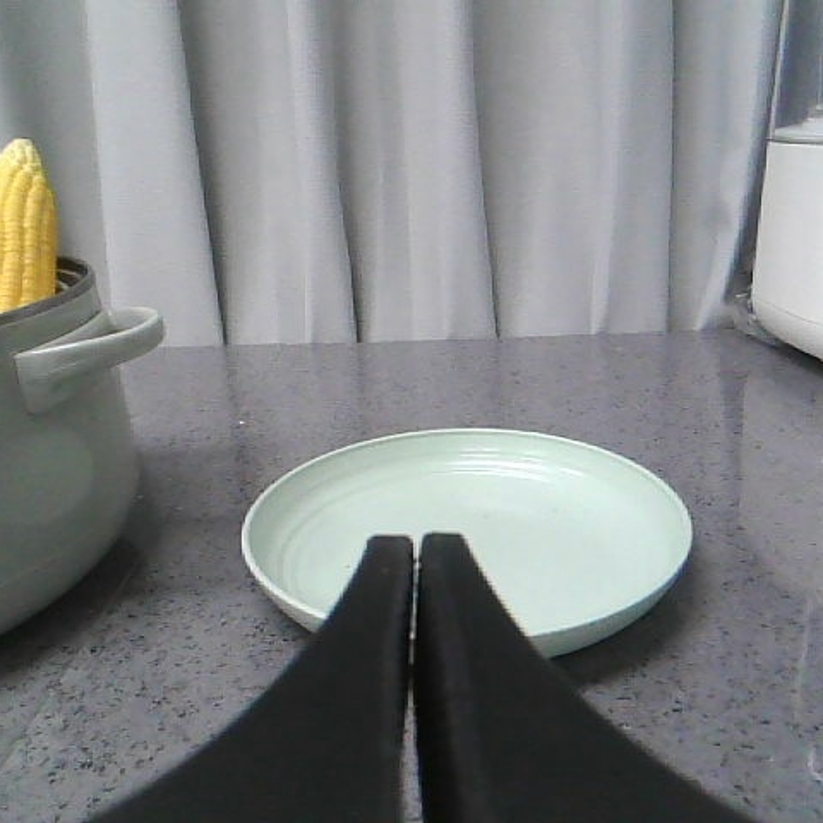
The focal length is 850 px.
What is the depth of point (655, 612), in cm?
35.2
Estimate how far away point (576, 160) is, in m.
0.736
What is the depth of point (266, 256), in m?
0.770
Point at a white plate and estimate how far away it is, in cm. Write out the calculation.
Position in the image: (580, 539)
Endpoints: (250, 511), (682, 560)
Size in pixels = √((682 − 250)² + (560 − 511)²) = 435 px
True size ≈ 19.0 cm
Distance = focal length × true size ÷ size in pixels = 850 × 19.0 ÷ 435 = 37.1 cm
